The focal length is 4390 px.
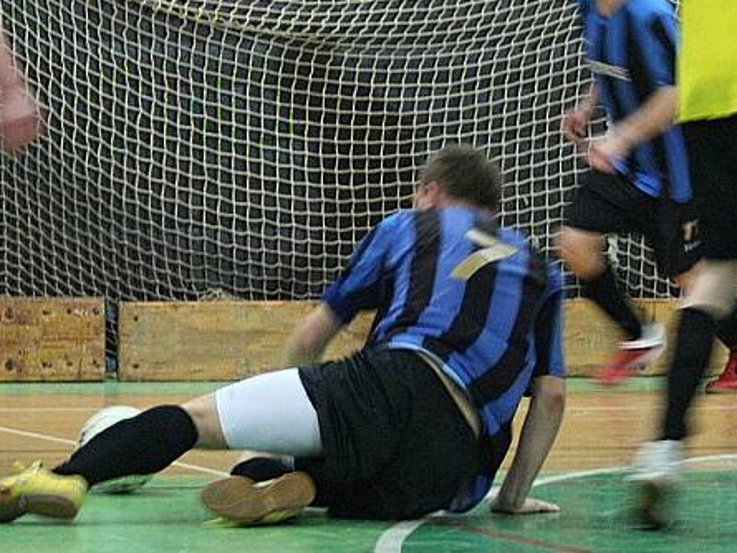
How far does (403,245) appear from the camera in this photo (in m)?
8.97

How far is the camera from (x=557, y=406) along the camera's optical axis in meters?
9.08

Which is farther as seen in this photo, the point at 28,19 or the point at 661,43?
the point at 28,19

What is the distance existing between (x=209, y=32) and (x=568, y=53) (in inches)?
72.8

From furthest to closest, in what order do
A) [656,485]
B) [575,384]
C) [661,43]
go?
[575,384] → [661,43] → [656,485]

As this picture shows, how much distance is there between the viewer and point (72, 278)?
70.2 ft

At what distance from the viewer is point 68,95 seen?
70.1 feet

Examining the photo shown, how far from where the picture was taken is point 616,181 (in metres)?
16.1

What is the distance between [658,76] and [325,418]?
645 centimetres

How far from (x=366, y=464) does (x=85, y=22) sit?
13.0 m

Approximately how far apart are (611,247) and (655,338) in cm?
450

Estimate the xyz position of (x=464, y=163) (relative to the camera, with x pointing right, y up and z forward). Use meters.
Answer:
(0.20, 0.23, 9.08)

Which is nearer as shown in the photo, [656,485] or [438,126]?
[656,485]

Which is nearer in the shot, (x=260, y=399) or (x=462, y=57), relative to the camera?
(x=260, y=399)

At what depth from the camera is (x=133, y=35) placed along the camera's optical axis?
21632mm

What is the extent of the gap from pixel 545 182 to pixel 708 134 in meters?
13.4

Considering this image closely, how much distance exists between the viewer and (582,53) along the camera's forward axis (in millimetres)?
22214

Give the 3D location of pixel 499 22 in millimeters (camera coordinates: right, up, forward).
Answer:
(661, 1285, 22219)

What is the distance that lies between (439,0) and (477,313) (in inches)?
534

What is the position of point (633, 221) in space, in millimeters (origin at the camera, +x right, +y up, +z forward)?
(971, 203, 16119)

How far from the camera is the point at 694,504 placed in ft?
31.9

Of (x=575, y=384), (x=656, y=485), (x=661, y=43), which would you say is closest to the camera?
(x=656, y=485)

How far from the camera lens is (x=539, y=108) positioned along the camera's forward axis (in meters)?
22.2
